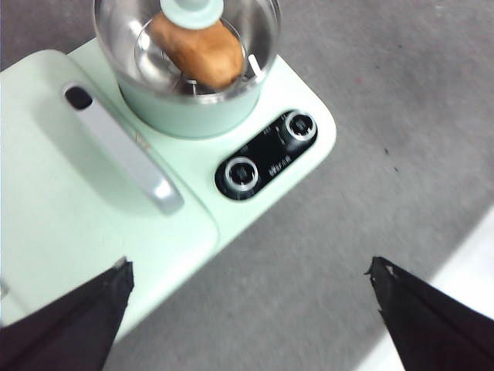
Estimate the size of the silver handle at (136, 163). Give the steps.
Real size: about 13.4 cm
Endpoints: (65, 87), (178, 208)
Size in pixels = sqrt((178 - 65)^2 + (208 - 87)^2) = 166 px
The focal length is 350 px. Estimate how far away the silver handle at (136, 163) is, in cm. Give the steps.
Distance from the camera = focal length * real size / size in pixels = 350 * 13.4 / 166 = 28.3 cm
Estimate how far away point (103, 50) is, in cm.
28.3
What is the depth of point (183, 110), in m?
0.296
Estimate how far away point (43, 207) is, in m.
0.301
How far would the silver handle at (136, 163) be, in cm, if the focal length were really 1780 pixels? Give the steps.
Distance from the camera = focal length * real size / size in pixels = 1780 * 13.4 / 166 = 143.7 cm
